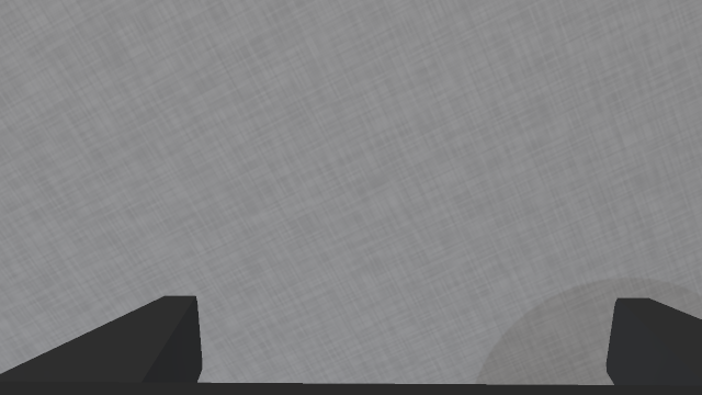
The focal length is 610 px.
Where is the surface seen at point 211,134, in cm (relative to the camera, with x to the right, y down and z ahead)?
(-5.6, -2.5, 24.5)

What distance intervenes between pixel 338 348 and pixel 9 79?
0.578ft

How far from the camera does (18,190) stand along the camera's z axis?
0.824 feet

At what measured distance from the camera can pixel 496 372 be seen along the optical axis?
0.28 m

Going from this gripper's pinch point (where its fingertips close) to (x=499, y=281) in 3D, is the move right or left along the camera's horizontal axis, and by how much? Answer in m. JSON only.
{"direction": "right", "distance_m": 0.054}

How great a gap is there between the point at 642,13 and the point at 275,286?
18.4cm

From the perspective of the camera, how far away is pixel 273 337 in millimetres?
273

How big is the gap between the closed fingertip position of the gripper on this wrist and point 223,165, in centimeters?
14.7

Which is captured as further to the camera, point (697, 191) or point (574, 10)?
point (697, 191)

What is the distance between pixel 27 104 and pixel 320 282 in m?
0.14

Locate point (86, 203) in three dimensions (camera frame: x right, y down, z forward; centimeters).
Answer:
(-11.1, 0.3, 25.3)

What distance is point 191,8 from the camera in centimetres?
23.0

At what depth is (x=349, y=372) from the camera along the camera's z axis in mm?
280

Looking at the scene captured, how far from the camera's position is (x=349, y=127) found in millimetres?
245

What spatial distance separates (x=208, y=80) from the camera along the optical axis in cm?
23.8

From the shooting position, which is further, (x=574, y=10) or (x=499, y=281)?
(x=499, y=281)

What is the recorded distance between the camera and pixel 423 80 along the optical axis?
239 mm

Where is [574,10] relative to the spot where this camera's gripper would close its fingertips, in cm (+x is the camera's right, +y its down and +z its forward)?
(7.4, -9.9, 10.9)

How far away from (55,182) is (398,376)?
6.78 inches

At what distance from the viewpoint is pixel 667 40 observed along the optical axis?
9.26 inches

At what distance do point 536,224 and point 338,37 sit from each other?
114 millimetres

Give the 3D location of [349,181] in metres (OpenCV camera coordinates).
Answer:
(-0.001, -0.007, 0.251)

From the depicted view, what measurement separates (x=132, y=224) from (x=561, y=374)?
0.670ft
